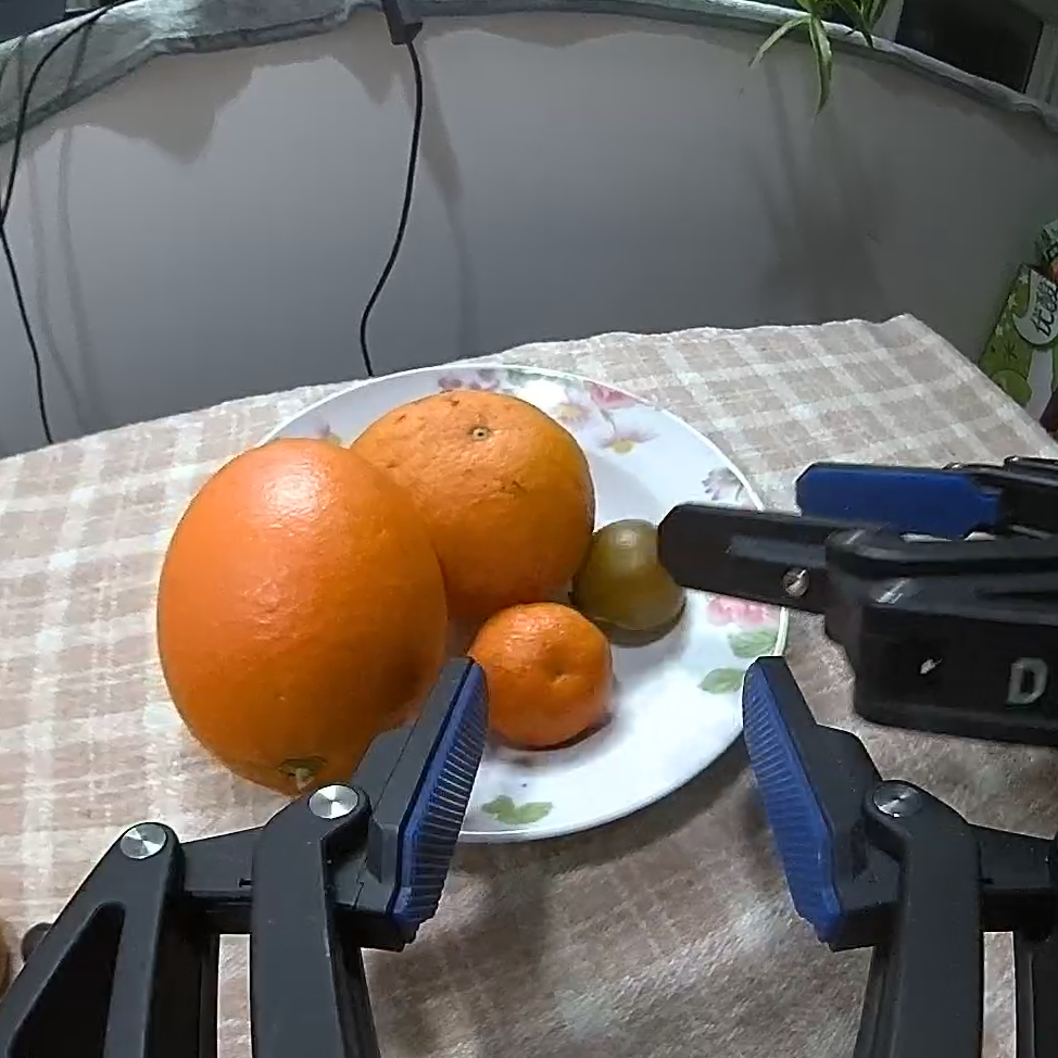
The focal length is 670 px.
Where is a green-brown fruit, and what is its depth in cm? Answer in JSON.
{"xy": [627, 576], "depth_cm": 18.8}
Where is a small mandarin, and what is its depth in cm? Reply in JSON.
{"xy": [543, 671], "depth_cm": 15.6}
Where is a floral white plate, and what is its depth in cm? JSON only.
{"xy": [684, 737], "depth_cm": 15.7}
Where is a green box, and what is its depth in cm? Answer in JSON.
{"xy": [1048, 302], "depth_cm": 64.3}
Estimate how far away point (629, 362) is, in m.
0.33
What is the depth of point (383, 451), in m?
0.17
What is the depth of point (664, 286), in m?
0.52
